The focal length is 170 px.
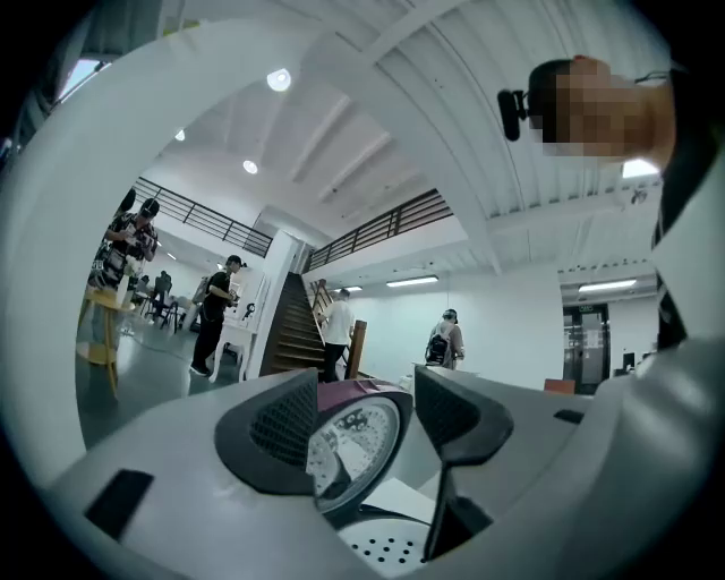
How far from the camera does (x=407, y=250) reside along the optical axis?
2.64m

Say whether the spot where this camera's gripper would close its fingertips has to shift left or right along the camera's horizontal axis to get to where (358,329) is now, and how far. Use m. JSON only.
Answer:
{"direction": "left", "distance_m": 0.139}

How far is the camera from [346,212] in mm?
7401

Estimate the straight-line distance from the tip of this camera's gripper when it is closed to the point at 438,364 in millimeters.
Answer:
2243

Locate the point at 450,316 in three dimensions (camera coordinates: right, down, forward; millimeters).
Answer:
(1221, 425, 2320)

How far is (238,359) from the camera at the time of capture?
2.54 meters

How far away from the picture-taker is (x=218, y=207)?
453.1 centimetres

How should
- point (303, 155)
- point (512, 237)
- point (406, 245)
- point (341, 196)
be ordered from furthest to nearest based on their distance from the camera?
point (341, 196) → point (303, 155) → point (406, 245) → point (512, 237)

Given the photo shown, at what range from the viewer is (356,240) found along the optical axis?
4.26m

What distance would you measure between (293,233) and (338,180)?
317.6 centimetres

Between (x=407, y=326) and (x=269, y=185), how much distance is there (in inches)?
281.06

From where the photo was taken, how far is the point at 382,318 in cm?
426.4

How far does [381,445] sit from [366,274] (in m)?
4.05

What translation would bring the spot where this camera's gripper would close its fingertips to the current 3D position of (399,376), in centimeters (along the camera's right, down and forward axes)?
(68.7, 183.3, 321.7)

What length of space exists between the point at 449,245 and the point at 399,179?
4.41 metres

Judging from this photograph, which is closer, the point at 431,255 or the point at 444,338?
the point at 444,338

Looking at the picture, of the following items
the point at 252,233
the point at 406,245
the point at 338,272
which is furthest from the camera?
the point at 252,233

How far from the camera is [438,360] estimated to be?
197.1 centimetres

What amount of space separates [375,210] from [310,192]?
300.5cm

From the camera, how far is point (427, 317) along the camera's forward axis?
3.37 metres

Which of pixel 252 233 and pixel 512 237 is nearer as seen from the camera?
pixel 512 237

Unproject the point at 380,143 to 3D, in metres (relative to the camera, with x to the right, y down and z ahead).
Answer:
(0.401, -4.232, 4.114)

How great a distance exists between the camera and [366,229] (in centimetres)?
411.0

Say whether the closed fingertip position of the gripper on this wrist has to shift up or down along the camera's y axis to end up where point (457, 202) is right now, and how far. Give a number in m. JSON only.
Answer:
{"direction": "up", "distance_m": 0.887}

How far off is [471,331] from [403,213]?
261.3cm

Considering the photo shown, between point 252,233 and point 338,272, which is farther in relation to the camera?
point 252,233

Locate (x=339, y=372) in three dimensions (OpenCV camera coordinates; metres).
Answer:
(-0.493, 1.547, 2.901)
